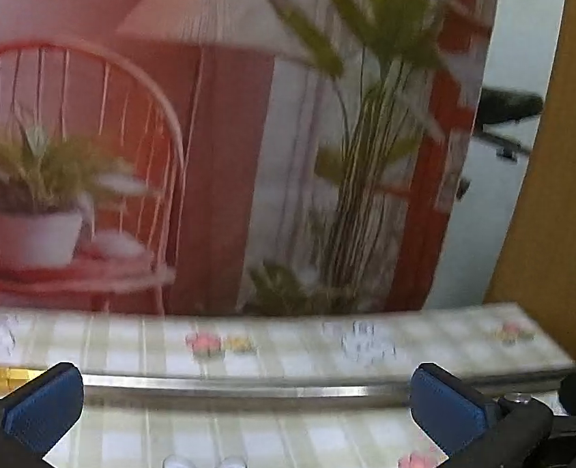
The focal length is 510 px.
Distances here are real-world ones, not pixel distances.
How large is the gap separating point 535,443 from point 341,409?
0.442 meters

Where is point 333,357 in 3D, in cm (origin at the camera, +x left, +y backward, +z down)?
(-5.4, -58.8, 14.4)

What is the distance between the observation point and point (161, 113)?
0.669 m

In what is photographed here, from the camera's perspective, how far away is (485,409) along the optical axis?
97mm

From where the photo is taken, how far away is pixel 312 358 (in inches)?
22.76

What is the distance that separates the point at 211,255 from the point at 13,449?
2.348ft

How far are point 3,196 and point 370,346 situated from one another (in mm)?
533

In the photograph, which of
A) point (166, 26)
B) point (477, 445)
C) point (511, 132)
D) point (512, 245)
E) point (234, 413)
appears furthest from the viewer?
point (511, 132)

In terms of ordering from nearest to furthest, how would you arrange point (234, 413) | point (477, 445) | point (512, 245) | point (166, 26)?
point (477, 445)
point (234, 413)
point (166, 26)
point (512, 245)

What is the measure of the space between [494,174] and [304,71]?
0.649m

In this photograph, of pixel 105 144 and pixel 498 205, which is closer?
pixel 105 144

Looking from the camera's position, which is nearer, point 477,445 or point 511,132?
point 477,445

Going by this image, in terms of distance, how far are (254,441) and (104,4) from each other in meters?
0.554

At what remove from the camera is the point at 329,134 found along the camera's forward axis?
0.762m

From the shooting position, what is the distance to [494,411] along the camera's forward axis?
95 mm

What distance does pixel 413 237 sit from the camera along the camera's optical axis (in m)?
0.885

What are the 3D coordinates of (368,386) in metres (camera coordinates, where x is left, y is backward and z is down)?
(-0.083, -0.503, 0.155)

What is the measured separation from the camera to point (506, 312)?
2.452 ft

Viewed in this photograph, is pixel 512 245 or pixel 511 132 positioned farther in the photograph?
pixel 511 132

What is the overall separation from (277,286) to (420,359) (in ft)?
1.002

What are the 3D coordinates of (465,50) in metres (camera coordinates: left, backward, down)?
(-0.296, -0.769, -0.301)

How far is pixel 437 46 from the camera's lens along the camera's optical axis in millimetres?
753

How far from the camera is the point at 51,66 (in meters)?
0.590
